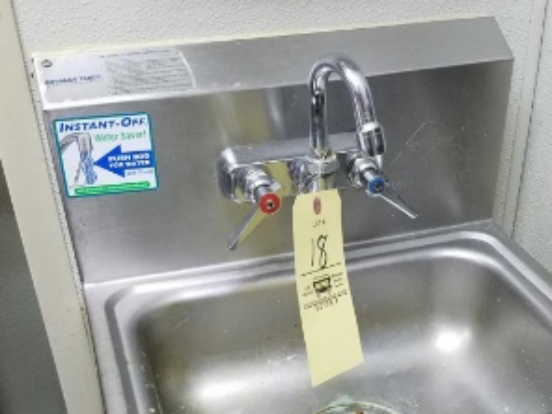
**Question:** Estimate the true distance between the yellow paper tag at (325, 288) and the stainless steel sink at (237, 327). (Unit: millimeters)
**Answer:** About 116 mm.

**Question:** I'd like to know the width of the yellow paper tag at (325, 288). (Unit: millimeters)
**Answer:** Looks like 38 mm.

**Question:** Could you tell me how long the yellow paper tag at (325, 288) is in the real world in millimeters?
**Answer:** I'd guess 132 mm.

